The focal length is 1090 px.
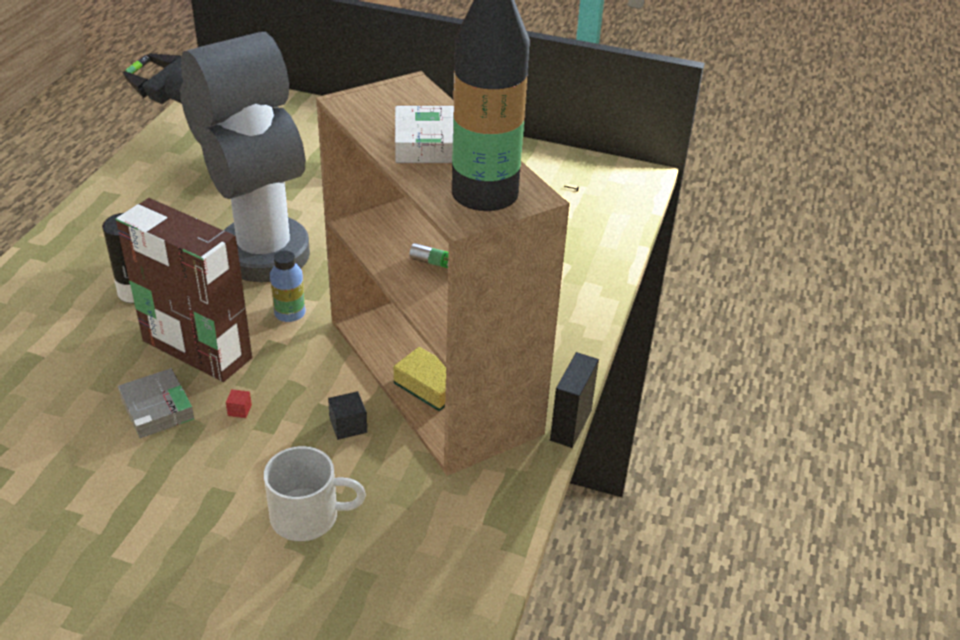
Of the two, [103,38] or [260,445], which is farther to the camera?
[103,38]

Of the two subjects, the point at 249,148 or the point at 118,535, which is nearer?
the point at 118,535

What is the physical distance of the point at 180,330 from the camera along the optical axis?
1.497 m

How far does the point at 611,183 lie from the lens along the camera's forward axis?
1.929 meters

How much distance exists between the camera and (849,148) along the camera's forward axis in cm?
380.7

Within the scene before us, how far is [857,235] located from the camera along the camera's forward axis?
3.411 metres

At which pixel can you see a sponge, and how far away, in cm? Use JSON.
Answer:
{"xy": [422, 377], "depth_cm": 147.4}

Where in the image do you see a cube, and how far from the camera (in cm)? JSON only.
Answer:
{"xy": [238, 403], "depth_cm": 144.8}

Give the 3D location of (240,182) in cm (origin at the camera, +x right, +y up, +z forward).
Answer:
(-34.3, 19.7, 156.0)

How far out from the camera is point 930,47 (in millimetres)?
4429

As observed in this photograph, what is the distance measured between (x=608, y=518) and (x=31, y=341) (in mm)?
1409

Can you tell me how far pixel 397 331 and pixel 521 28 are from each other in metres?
0.616

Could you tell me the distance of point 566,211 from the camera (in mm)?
1222

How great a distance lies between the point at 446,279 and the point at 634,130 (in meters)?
0.704

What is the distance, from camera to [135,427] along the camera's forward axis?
1.428 meters

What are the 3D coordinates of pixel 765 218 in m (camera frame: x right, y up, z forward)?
(0.909, 0.323, 3.463)

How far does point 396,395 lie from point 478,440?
16.2 centimetres

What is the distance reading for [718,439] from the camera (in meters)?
2.722

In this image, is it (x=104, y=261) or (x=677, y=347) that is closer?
(x=104, y=261)
